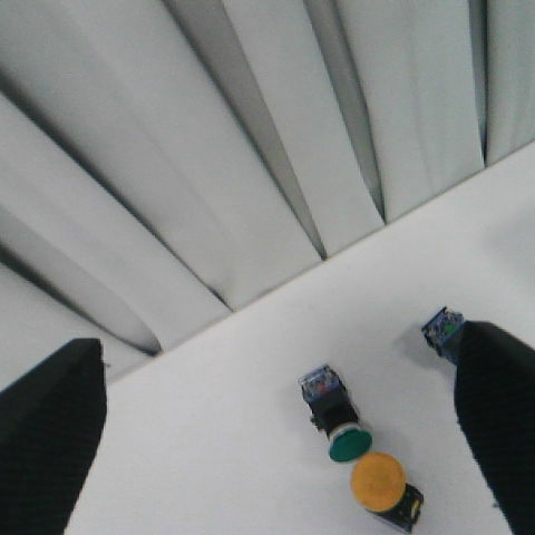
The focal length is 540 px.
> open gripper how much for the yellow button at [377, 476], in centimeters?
3.7cm.
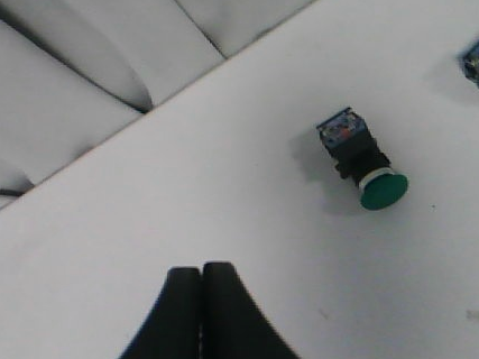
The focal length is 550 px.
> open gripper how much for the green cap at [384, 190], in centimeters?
3.7cm.
